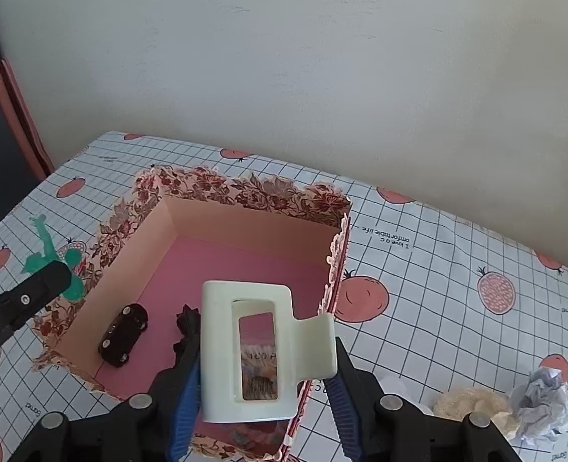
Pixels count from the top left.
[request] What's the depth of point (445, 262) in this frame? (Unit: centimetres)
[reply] Close to 37.0 centimetres.
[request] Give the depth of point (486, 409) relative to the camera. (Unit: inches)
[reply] The depth is 8.6 inches.
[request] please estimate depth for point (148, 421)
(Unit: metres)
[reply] Somewhere near 0.062 metres.
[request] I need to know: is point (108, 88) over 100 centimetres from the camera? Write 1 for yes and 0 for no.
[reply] 0
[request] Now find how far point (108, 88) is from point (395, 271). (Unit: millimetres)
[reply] I get 822 millimetres.
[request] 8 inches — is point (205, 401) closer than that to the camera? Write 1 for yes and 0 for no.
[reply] 1
